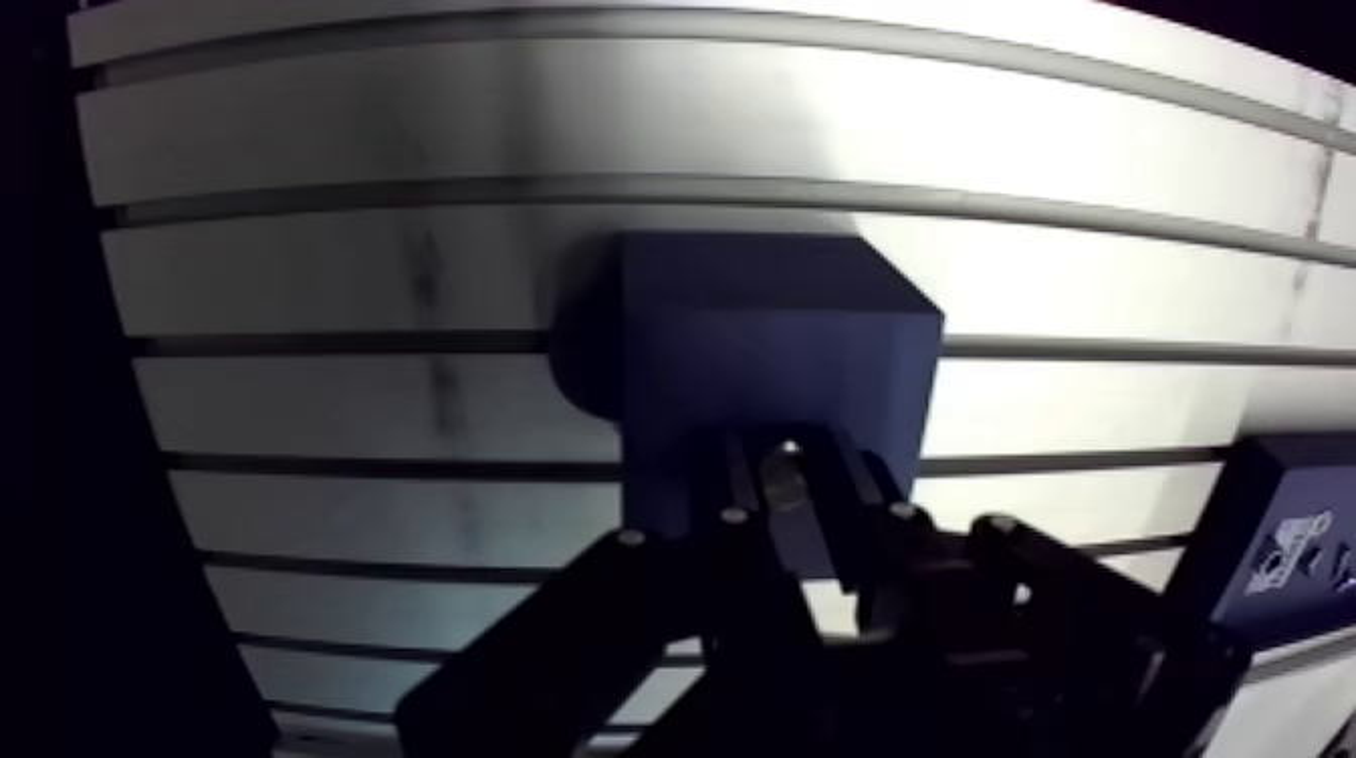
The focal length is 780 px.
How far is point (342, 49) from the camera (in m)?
0.20
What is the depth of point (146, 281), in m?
0.23
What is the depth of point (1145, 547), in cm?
30.9
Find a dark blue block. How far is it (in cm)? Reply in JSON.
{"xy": [779, 327], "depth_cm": 17.0}
